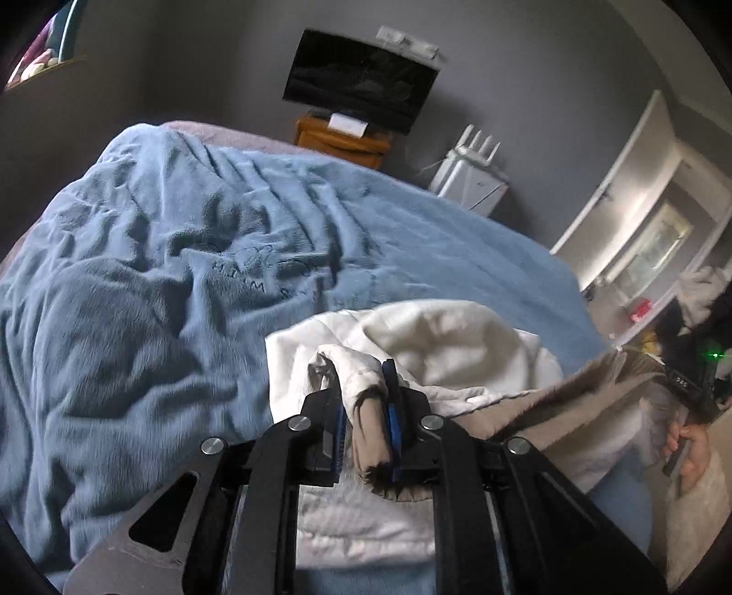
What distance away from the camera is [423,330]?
11.78 inches

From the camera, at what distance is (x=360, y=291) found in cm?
45.8

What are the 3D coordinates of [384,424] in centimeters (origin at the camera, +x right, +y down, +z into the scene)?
(0.6, 4.0, 8.5)

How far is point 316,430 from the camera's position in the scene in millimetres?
78

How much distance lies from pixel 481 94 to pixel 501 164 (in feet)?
1.568

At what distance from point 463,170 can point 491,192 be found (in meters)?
0.246

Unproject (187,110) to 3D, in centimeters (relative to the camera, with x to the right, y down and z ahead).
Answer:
(-106.6, -113.0, 115.1)

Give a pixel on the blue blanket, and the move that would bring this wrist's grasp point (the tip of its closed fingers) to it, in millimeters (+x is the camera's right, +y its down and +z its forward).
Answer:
(160, 256), offset (-310, -99, 212)

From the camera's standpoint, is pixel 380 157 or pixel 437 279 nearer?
pixel 437 279

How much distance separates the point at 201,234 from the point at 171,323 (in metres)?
0.163

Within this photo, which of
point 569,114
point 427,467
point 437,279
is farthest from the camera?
point 569,114

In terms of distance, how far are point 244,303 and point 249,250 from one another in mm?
98

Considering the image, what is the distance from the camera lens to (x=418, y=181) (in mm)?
1669

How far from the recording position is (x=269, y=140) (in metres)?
0.737

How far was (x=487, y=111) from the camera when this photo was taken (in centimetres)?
129.1

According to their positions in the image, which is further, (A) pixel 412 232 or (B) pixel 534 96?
(B) pixel 534 96

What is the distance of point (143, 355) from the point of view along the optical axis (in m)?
0.232

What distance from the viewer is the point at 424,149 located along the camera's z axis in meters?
1.507

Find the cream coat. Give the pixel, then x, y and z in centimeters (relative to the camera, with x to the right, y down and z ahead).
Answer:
[439,348], at (8.6, 5.7, 31.8)
